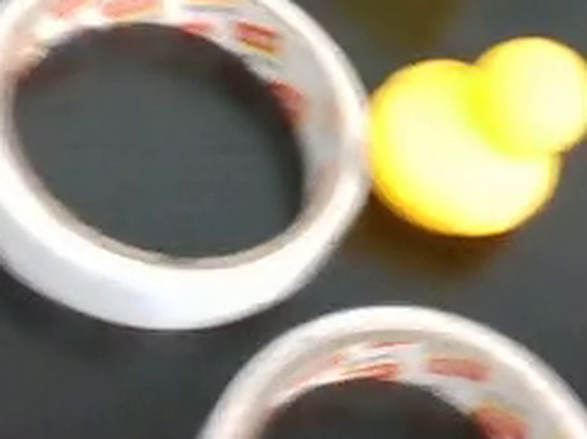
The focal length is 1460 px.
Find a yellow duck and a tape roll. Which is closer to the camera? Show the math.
Yellow duck: at (466, 139), depth ~ 35.6 cm
Tape roll: at (110, 280), depth ~ 31.2 cm
Depths: 31.2 < 35.6
Closer to the camera: tape roll
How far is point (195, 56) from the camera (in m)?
0.376
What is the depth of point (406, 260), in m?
0.357
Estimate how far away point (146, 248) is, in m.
0.337
